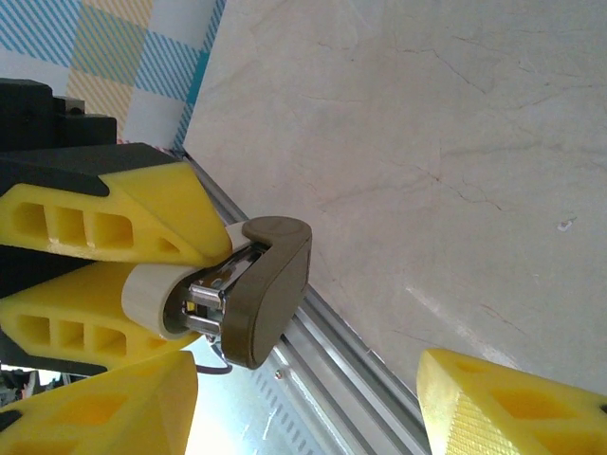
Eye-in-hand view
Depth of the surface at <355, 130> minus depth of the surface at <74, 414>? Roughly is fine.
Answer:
About 28 centimeters further away.
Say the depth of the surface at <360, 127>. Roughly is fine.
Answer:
The depth is 34 centimeters.
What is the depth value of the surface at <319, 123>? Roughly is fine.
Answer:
I'd estimate 38 centimeters.
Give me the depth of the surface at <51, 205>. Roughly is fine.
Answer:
Estimated at 10 centimeters.
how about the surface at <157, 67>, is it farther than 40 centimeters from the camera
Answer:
Yes.
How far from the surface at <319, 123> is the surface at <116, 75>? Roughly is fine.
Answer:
About 36 centimeters apart.
